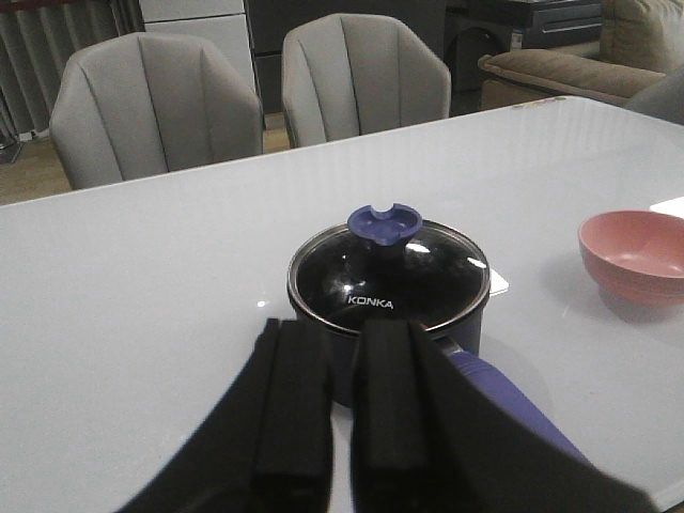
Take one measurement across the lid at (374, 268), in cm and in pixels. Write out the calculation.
Actual span ≈ 17.1 cm
Opposite edges: (289, 272), (488, 264)
Apparent span = sqrt((488 - 289)^2 + (272 - 264)^2) = 199 px
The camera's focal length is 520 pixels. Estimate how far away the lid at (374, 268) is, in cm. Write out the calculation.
Depth = focal length * actual span / apparent span = 520 * 17.1 / 199 = 44.7 cm
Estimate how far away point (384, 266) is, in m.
0.430
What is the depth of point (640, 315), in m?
0.513
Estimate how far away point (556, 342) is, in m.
0.488
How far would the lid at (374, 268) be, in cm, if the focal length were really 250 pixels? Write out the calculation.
Depth = focal length * actual span / apparent span = 250 * 17.1 / 199 = 21.5 cm
